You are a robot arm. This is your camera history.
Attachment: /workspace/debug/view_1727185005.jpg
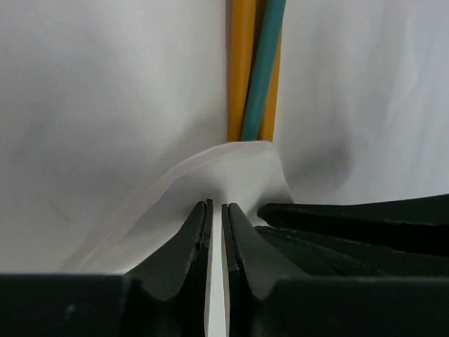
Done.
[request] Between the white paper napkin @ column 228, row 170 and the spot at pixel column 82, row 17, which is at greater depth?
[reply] white paper napkin @ column 228, row 170
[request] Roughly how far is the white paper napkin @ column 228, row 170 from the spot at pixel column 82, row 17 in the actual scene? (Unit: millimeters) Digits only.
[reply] 76
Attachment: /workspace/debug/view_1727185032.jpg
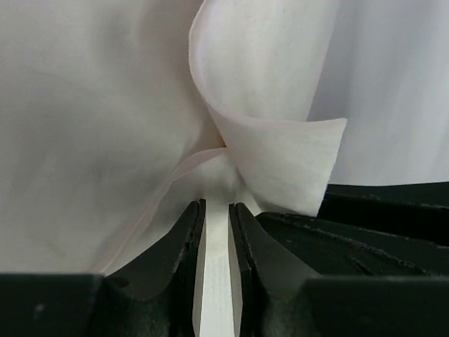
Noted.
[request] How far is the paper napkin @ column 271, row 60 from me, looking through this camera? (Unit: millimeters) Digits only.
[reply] 137
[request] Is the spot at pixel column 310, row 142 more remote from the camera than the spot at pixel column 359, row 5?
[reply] No
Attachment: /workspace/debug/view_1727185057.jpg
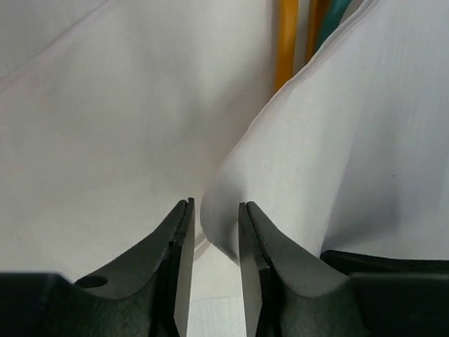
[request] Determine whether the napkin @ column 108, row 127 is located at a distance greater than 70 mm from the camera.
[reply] Yes
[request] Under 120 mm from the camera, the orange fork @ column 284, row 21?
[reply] No
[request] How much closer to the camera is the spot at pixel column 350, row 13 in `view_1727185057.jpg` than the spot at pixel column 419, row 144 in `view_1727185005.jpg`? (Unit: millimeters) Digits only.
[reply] 103
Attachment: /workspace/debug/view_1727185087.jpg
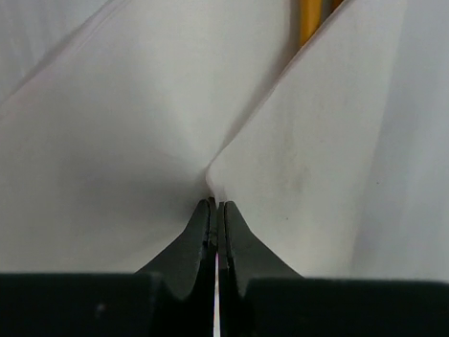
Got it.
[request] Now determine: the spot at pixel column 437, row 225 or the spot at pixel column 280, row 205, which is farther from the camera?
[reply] spot at pixel column 437, row 225
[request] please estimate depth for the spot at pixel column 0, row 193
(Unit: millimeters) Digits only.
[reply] 112
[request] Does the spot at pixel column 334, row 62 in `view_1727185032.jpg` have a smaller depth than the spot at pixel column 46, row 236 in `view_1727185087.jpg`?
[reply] No
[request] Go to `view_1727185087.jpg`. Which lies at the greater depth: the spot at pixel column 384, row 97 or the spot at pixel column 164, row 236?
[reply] spot at pixel column 384, row 97
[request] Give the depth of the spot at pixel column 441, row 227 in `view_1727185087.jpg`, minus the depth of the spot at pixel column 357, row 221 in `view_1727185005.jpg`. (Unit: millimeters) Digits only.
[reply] 106
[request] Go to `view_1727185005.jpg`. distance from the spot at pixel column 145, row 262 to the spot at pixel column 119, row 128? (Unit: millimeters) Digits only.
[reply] 54
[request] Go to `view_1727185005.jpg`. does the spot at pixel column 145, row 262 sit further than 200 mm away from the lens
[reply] No
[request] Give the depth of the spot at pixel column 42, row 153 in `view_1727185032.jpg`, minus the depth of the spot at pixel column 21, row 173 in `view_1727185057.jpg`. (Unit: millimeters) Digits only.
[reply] -39
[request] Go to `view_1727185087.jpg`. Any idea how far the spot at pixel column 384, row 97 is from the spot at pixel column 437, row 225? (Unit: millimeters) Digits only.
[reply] 126
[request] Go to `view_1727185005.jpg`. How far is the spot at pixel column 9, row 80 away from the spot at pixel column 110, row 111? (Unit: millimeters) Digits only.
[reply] 30
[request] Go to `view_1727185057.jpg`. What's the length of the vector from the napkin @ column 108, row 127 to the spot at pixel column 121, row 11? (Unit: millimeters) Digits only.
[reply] 45
